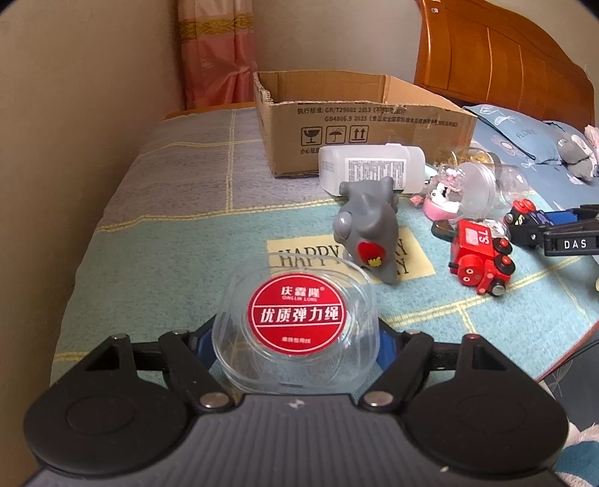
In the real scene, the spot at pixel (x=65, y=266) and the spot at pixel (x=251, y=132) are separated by 291 millimeters, point to point.
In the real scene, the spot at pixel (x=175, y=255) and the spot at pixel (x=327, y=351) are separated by 142 millimeters, point to point.
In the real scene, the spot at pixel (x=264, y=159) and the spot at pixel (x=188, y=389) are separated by 278 millimeters, point to point.
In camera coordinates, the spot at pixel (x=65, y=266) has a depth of 224 millimeters.
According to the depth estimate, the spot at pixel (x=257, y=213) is 234 millimeters from the camera.
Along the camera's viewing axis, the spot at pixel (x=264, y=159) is 302 millimeters out.
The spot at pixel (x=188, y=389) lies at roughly 62 millimeters from the camera.
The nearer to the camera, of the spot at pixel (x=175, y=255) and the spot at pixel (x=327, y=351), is the spot at pixel (x=327, y=351).
